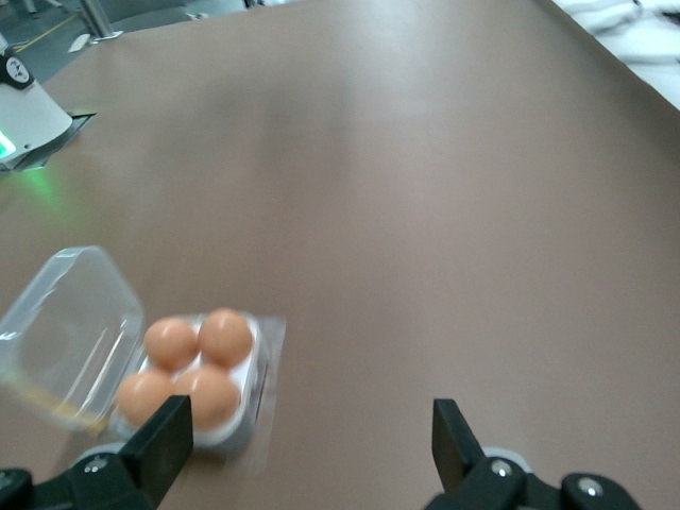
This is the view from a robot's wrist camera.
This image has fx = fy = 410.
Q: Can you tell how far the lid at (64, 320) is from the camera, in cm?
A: 28.3 centimetres
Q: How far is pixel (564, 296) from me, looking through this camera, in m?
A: 0.346 metres
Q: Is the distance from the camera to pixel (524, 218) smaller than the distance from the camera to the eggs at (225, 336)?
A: no
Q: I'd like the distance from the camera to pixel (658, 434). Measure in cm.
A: 26.2 centimetres
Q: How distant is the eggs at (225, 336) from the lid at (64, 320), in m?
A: 0.110 metres
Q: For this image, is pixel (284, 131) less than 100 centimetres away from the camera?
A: yes
